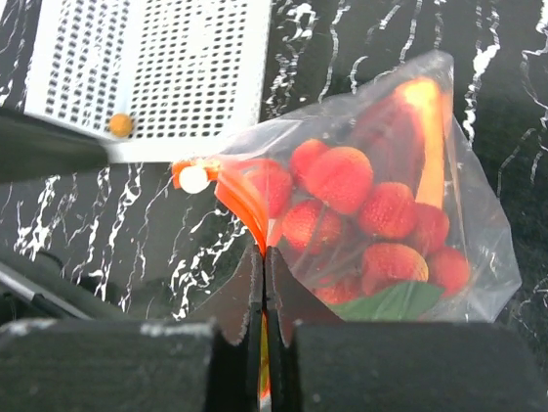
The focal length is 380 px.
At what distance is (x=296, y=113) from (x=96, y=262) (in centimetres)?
30.5

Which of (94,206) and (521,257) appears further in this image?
(94,206)

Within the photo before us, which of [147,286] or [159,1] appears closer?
[147,286]

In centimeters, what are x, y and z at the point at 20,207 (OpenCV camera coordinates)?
(-36.3, 0.3, 53.6)

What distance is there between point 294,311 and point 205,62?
415 millimetres

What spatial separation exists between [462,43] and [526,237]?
0.592 feet

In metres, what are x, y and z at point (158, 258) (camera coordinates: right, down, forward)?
(-0.133, 0.061, 0.438)

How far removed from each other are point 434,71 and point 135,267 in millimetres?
380

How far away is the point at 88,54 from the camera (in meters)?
0.44

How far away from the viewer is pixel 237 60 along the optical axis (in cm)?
43.1

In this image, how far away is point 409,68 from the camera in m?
0.36

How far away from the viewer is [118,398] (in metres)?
0.03

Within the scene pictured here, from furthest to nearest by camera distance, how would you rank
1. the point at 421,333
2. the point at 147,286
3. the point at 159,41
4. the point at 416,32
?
the point at 159,41
the point at 147,286
the point at 416,32
the point at 421,333

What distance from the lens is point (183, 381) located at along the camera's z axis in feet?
0.12

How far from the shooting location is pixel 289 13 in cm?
41.8

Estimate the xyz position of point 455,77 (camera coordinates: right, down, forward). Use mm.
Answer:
(165, -116, 346)

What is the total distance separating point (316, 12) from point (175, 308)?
35.5 cm

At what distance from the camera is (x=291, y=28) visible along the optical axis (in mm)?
414

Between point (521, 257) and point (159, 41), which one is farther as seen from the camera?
point (159, 41)

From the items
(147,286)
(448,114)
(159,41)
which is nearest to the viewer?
(448,114)

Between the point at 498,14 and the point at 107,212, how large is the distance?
0.47 meters

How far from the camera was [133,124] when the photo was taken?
0.47 metres

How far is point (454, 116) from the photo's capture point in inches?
13.47
